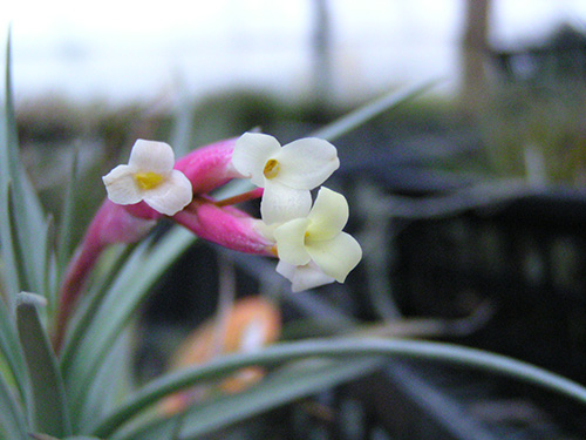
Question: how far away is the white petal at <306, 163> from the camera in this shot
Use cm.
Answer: 11.1

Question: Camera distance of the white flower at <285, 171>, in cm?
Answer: 11.1

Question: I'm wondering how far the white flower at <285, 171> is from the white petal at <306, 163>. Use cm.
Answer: 0.3

